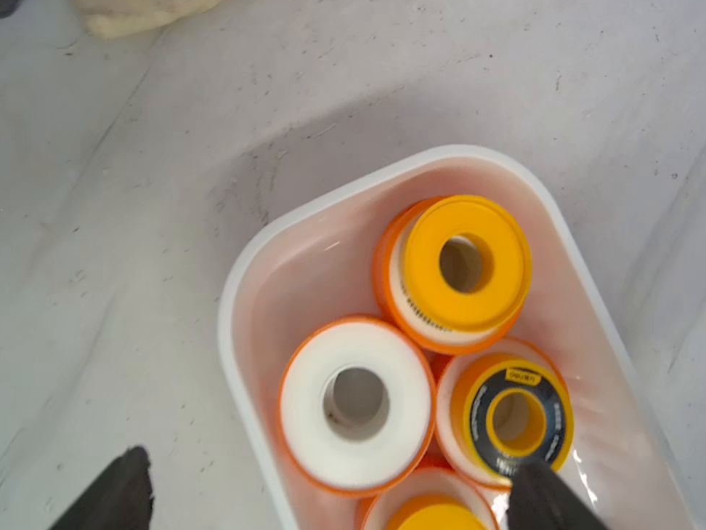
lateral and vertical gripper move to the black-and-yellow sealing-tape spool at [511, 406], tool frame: Right by 8 centimeters / down by 10 centimeters
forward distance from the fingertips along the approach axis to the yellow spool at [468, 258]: 14 centimeters
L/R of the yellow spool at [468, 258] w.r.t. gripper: Right
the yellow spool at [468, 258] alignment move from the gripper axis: Right by 6 centimeters / down by 4 centimeters
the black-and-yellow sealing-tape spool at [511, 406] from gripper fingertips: 17 centimeters
